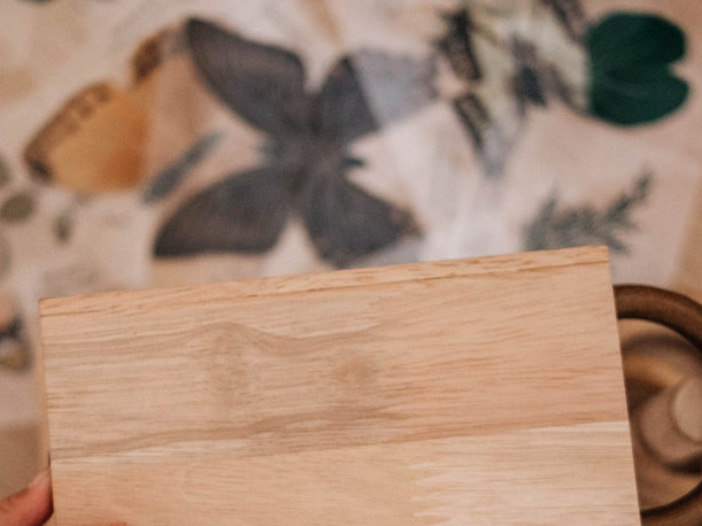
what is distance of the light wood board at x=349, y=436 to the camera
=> 39.0 centimetres
